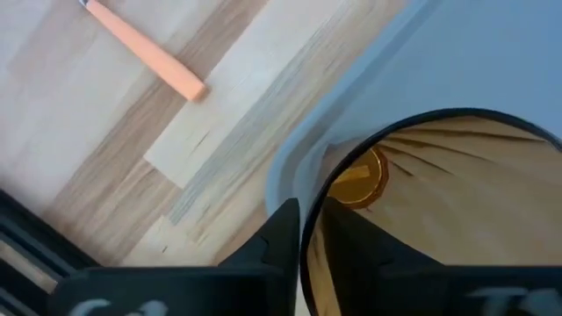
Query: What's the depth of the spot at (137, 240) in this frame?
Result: The range from the camera to the spot at (137, 240) is 10.1 in.
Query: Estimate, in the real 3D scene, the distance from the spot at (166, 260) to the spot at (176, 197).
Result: The spot at (166, 260) and the spot at (176, 197) sit about 2.4 in from each other.
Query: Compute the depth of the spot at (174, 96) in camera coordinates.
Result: The photo places the spot at (174, 96) at a depth of 9.4 in.
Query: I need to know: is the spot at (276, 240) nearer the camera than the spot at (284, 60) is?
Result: Yes
